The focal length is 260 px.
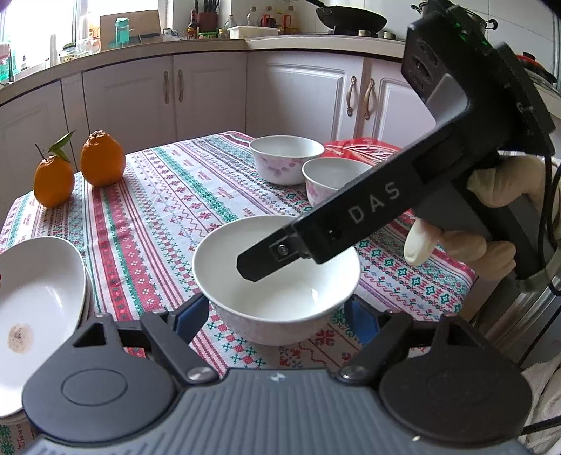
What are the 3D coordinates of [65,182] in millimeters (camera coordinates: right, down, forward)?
(-332, -84, 301)

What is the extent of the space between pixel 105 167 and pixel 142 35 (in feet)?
3.919

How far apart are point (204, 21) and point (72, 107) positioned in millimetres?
922

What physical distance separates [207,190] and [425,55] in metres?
0.315

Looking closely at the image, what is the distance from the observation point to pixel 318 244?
97mm

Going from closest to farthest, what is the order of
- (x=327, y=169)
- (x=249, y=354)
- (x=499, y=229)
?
(x=499, y=229), (x=249, y=354), (x=327, y=169)

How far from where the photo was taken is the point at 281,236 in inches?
4.74

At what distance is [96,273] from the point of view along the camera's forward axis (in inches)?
8.40

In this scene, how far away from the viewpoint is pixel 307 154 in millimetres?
396

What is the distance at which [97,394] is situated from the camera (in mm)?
42

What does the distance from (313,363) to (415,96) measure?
0.765 metres

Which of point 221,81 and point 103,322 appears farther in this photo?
point 221,81

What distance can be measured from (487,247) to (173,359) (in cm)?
16.5

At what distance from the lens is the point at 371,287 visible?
0.739 feet

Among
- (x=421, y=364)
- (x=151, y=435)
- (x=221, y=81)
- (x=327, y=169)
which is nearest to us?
(x=151, y=435)

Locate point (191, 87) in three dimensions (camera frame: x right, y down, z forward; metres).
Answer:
(-0.367, -0.635, 0.942)

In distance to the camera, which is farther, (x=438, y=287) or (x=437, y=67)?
(x=438, y=287)

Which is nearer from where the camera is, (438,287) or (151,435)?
(151,435)

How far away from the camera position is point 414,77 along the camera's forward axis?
0.446ft

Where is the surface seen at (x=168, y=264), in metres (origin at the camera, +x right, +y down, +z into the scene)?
(-0.105, 0.027, 0.235)

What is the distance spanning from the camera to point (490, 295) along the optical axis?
647 mm

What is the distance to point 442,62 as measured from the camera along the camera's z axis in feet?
0.278

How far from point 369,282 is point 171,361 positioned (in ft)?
0.669
